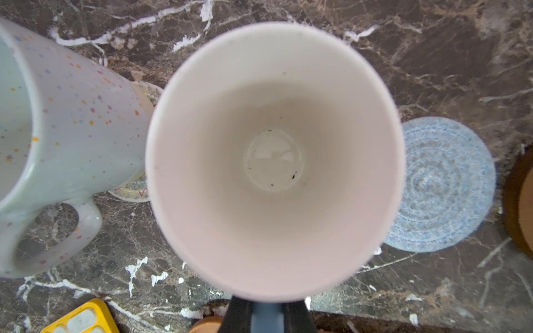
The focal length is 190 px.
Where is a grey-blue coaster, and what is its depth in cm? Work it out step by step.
Position in the image: (450, 177)
Opposite edges: (434, 251), (454, 121)
Span in pixels = sqrt((454 - 434)**2 + (251 - 121)**2) = 132 px
Real span ~ 10.2 cm
Distance from the camera = focal length * real span / span in pixels = 190 * 10.2 / 132 = 14.7 cm
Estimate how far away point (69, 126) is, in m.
0.088
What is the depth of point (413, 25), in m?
0.153
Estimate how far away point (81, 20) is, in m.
0.178
